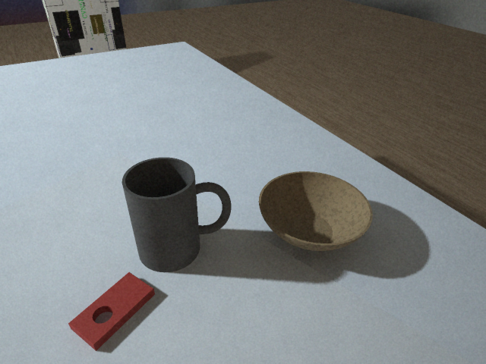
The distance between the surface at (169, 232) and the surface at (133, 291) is 6.9 centimeters.
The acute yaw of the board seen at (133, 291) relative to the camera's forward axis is 33 degrees.
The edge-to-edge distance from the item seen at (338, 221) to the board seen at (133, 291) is 13.5 centimeters.
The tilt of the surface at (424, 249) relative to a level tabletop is 0 degrees.
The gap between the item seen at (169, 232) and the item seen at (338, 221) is 3.4 centimeters.
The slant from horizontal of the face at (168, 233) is 90 degrees.
